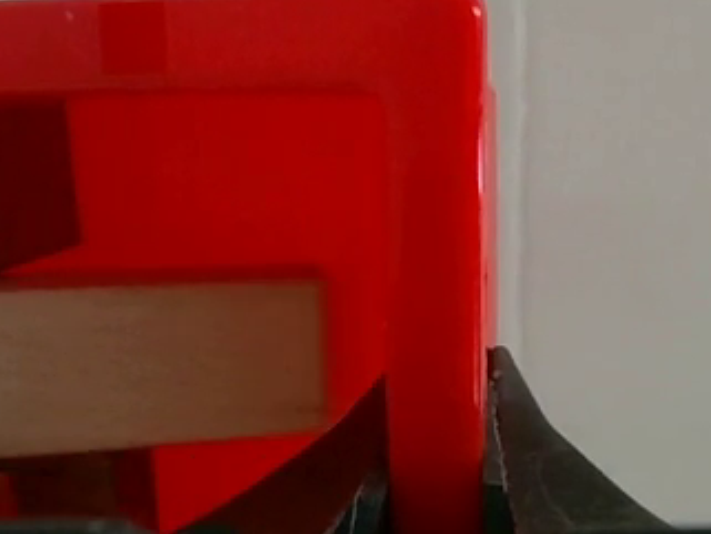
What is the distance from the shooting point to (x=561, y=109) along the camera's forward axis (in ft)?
1.957

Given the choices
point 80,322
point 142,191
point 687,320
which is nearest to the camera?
point 80,322

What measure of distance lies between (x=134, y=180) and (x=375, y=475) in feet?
0.334

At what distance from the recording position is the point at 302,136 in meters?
0.170

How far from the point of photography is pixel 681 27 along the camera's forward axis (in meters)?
0.574

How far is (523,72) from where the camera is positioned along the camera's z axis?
60.2 cm

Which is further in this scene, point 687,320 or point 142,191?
point 687,320

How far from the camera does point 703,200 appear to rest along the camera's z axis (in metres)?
0.574

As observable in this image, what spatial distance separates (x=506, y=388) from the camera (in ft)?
0.392

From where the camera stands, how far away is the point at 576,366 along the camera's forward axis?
0.598 metres

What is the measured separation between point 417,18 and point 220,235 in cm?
9.4

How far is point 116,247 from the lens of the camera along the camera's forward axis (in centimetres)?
17.7

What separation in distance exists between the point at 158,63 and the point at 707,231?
547 mm

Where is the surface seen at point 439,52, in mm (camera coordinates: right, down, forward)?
(9, -22, 88)

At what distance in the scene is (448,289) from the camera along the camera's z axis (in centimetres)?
9.2

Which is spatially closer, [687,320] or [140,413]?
[140,413]

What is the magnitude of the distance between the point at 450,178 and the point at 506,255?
1.727ft

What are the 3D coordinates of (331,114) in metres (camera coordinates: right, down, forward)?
(-0.004, -0.029, 0.169)

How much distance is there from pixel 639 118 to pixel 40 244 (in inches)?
19.64

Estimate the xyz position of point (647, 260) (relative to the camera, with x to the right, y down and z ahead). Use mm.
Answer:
(202, -5, 584)

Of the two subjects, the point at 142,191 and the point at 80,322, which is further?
the point at 142,191

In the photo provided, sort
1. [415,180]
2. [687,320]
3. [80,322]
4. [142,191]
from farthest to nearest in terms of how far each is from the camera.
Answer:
[687,320], [142,191], [80,322], [415,180]
